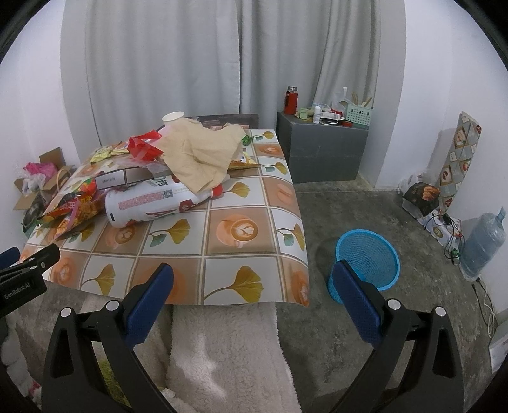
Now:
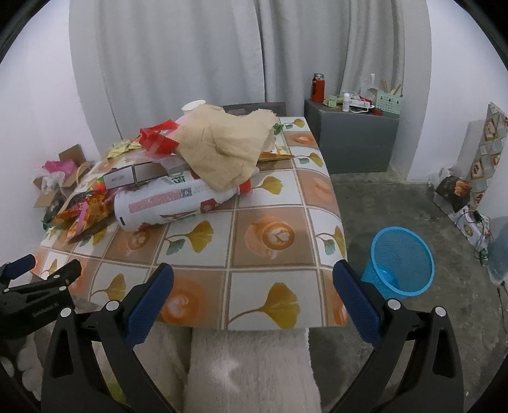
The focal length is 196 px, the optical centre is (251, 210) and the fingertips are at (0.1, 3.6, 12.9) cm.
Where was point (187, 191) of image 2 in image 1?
[169, 192]
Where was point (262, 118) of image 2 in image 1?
[233, 133]
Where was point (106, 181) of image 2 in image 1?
[98, 182]
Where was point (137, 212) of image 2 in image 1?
[125, 209]
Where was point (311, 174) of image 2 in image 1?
[275, 181]
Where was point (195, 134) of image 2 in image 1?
[176, 144]
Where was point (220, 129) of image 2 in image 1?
[197, 141]
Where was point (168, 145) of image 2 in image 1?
[153, 153]
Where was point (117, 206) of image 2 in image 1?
[108, 204]
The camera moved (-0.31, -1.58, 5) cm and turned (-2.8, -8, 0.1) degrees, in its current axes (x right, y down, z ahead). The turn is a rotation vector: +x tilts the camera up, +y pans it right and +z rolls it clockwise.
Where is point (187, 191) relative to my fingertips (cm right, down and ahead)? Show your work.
Match in image 1: (169, 192)
Lens distortion: too large to triangulate
Depth ≈ 24.2 cm
Right of the camera ≈ -8.3 cm
Down from the camera ≈ -2.4 cm
From the fingertips = (right, down, depth) − fingertips = (-8.3, -2.4, 24.2) − (0.1, 3.6, 12.9) = (-8.4, -6.0, 11.3) cm
Between the fingers? no
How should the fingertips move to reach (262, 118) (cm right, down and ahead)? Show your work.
Match in image 1: (233, 133)
Lens distortion: small
Without the rotation = (233, 133) rotated by (2.8, 8, -0.1) degrees = (260, 122)
Shift in y = 122 − 118 = 4 px, too small to triangulate
Depth ≈ 23.2 cm
Right of the camera ≈ 1.4 cm
Down from the camera ≈ -11.7 cm
From the fingertips = (right, down, depth) − fingertips = (1.4, -11.7, 23.2) − (0.1, 3.6, 12.9) = (1.3, -15.3, 10.3) cm
Between the fingers? no
